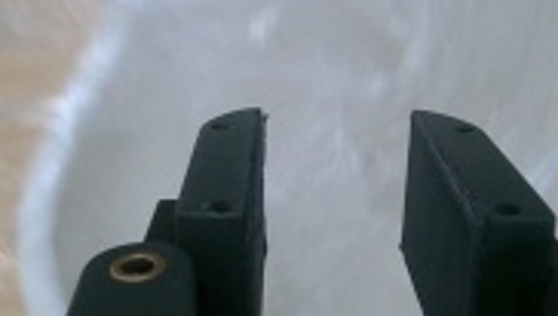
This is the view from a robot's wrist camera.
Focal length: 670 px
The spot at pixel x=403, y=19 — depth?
About 281 mm from the camera.
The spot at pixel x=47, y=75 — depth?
About 281 mm from the camera.
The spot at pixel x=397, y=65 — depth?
About 274 mm from the camera.
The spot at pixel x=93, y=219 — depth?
About 259 mm from the camera.
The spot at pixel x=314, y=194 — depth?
About 258 mm from the camera.
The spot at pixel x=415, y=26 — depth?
About 280 mm from the camera.
